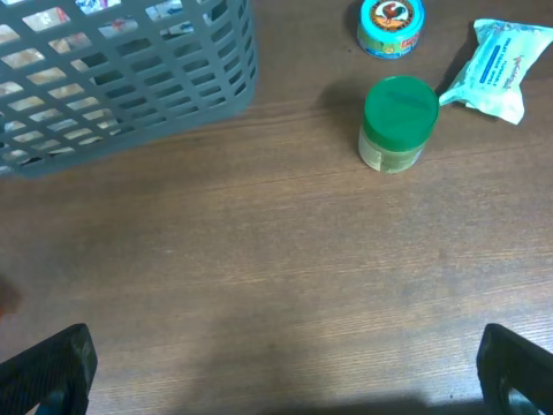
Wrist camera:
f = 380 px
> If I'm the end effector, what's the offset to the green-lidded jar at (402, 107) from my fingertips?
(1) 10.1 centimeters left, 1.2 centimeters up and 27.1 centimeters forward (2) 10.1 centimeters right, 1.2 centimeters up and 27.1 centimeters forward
(2) 10.1 centimeters right, 1.2 centimeters up and 27.1 centimeters forward
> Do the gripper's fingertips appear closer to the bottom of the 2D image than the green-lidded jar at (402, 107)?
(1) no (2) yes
(2) yes
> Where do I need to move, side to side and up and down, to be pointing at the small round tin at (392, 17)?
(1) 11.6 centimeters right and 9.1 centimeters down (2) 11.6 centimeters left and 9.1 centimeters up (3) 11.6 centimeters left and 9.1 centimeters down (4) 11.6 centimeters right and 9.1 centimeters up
(4) 11.6 centimeters right and 9.1 centimeters up
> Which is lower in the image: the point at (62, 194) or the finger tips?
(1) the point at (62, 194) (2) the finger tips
(2) the finger tips
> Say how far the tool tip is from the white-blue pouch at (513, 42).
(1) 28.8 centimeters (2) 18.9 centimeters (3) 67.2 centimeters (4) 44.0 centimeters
(4) 44.0 centimeters
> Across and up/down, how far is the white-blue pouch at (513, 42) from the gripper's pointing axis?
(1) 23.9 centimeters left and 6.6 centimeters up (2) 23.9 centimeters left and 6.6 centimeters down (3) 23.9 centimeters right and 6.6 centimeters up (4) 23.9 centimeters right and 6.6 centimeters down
(3) 23.9 centimeters right and 6.6 centimeters up
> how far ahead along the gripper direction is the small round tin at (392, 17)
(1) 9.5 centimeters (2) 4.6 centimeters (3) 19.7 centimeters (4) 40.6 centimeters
(4) 40.6 centimeters
